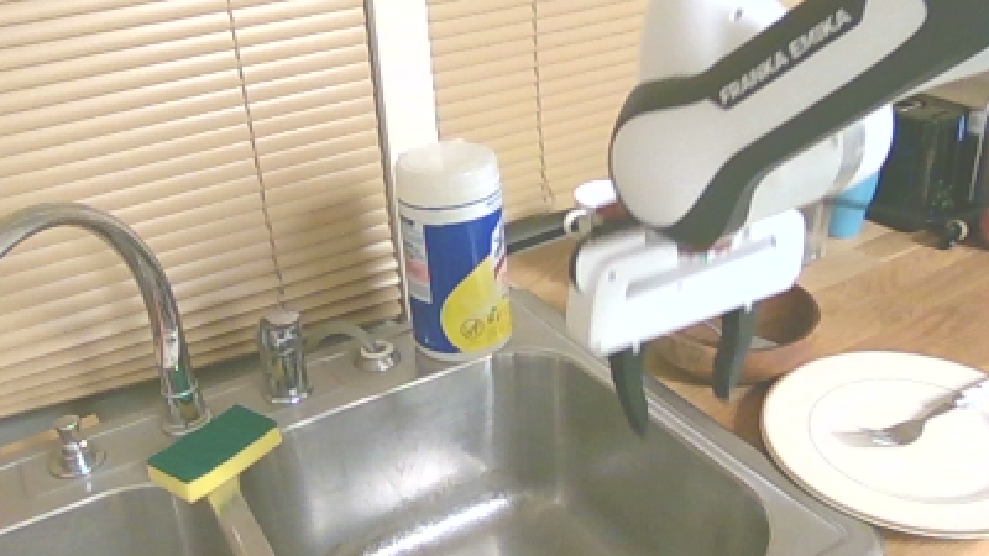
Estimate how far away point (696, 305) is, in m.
0.727
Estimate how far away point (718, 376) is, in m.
0.805
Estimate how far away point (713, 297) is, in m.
0.733
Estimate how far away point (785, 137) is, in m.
0.481
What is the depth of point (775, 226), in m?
0.720
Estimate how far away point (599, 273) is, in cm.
67.6
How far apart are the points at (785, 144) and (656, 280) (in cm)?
23.6
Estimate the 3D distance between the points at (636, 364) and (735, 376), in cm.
10.7
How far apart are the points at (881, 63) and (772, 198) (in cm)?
12.5
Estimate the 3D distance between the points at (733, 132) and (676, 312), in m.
0.246
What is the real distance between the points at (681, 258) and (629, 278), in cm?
4.4
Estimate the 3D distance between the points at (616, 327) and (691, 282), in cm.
6.7
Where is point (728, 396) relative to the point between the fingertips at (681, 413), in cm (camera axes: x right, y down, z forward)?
4.0, -1.3, 0.6
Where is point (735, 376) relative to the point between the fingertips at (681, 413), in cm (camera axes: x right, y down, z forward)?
4.3, -3.1, -0.4
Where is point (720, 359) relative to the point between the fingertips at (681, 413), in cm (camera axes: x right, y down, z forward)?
3.3, -4.4, 0.4
